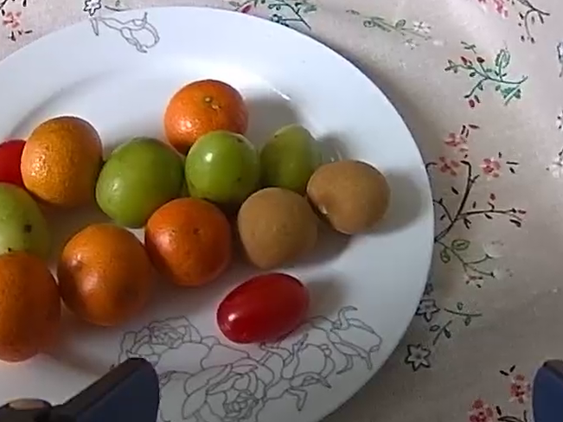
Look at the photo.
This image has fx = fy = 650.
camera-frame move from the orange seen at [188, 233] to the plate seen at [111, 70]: 5 centimetres to the left, 7 centimetres up and 6 centimetres forward
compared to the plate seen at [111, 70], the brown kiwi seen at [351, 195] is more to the right in this shot.
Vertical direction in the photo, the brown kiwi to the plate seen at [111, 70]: up.
